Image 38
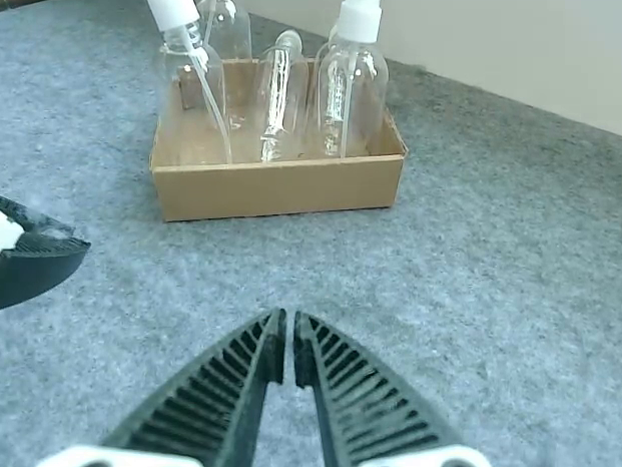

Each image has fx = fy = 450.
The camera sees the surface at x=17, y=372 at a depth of 212 mm.
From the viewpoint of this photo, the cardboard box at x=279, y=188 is 278 mm away.
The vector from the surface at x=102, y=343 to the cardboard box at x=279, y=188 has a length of 128 mm.
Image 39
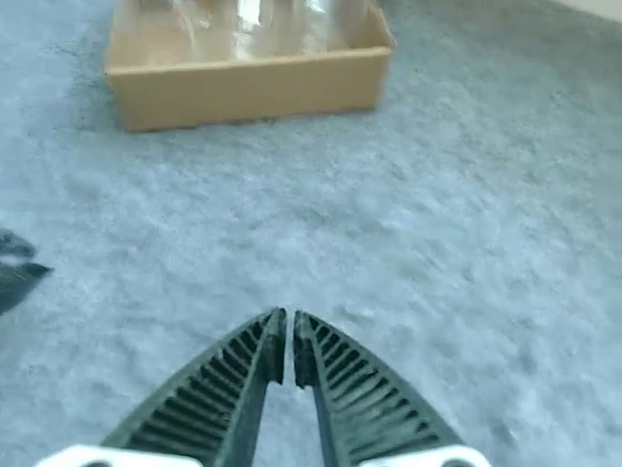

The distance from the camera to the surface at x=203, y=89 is 247 mm.
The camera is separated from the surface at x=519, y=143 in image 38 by 371 mm.
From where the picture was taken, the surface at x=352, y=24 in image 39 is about 288 mm away.
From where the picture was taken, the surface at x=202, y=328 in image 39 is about 193 mm away.
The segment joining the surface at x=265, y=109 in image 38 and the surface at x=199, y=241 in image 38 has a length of 119 mm.
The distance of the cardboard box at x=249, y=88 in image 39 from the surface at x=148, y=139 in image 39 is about 65 mm.
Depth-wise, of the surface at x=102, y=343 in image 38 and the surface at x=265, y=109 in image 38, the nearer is the surface at x=102, y=343 in image 38.
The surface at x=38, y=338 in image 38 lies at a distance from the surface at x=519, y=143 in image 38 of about 361 mm.
